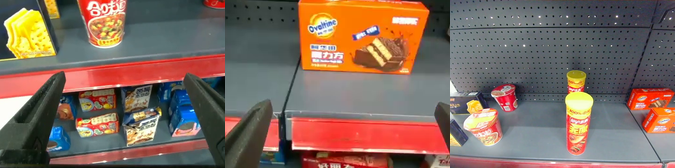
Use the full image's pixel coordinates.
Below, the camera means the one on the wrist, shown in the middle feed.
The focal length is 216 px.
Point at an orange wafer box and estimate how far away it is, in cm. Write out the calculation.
Location: (360, 34)
Endpoints: (300, 31), (420, 37)
Size in pixels = √((420 − 300)² + (37 − 31)²) = 120 px
Actual size ≈ 16.4 cm
Distance = focal length × actual size / size in pixels = 216 × 16.4 / 120 = 29.5 cm
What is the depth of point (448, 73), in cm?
34.4
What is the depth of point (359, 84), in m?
0.305
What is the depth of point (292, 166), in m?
0.637
